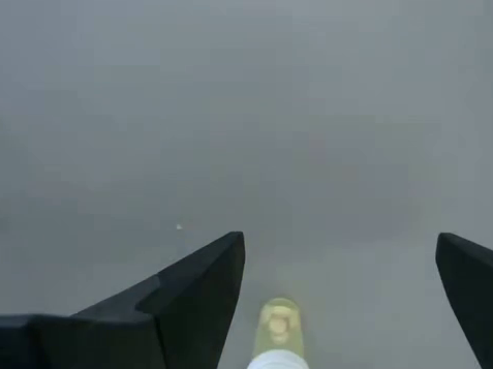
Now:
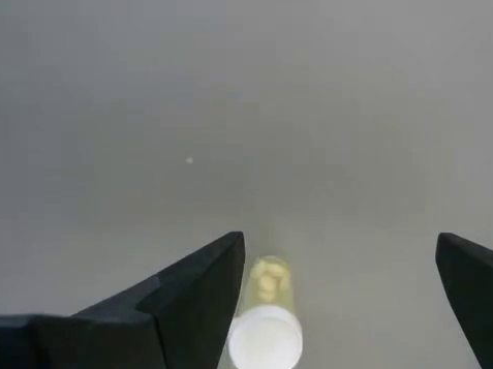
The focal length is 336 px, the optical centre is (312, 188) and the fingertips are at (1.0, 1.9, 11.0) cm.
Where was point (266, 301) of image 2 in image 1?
[276, 345]
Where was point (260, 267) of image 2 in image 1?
[267, 311]
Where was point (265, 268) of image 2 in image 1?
[271, 311]
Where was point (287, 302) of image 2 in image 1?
[297, 343]
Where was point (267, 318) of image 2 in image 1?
[275, 363]
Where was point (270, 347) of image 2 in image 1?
out of view
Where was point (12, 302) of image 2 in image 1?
out of view
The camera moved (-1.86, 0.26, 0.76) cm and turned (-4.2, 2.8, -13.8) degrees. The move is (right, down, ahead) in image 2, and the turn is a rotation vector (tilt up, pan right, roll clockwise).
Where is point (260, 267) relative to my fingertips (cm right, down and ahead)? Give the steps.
Same point in image 1: (267, 311)
Lens distortion: small
Without the rotation = (267, 311) rotated by (4.2, -2.8, 13.8) degrees = (227, 269)
Shift in x = 227 − 260 = -33 px
Pixels from centre = 227 − 312 = -85 px
Depth = (focal length × move right − pixels from centre × move ahead) ÷ shift = (336 × (-1.86) − (-85) × 0.76) ÷ (-33) = (-624.96 − (-64.6)) ÷ (-33) = -560.36 ÷ (-33) = 17.0 cm
Right of the camera = (x − centre x) × depth ÷ focal length = (260 − 312) × 17.0 ÷ 336 = -2.6 cm
Down from the camera = (y − centre y) × depth ÷ focal length = (267 − 188) × 17.0 ÷ 336 = 4.0 cm
From the fingertips = (right, down, depth) − fingertips = (-2.6, 4.0, 17.0) − (1.0, 1.9, 11.0) = (-3.6, 2.1, 6.0) cm
If I closed now, would that point be between the fingertips? no
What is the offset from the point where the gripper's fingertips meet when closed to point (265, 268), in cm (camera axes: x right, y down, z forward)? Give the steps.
Same point in image 1: (271, 311)
Lens distortion: small
Without the rotation = (271, 311) rotated by (4.2, -2.8, 13.8) degrees = (231, 270)
Shift in x = 231 − 265 = -34 px
Pixels from centre = 231 − 312 = -81 px
Depth = (focal length × move right − pixels from centre × move ahead) ÷ shift = (336 × (-1.86) − (-81) × 0.76) ÷ (-34) = (-624.96 − (-61.56)) ÷ (-34) = -563.4 ÷ (-34) = 16.6 cm
Right of the camera = (x − centre x) × depth ÷ focal length = (265 − 312) × 16.6 ÷ 336 = -2.3 cm
Down from the camera = (y − centre y) × depth ÷ focal length = (268 − 188) × 16.6 ÷ 336 = 4.0 cm
From the fingertips = (right, down, depth) − fingertips = (-2.3, 4.0, 16.6) − (1.0, 1.9, 11.0) = (-3.3, 2.1, 5.6) cm
If I closed now, would that point be between the fingertips? no
